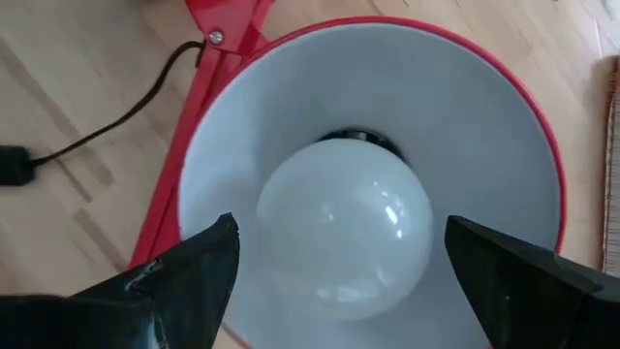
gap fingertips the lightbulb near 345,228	0.3 inches
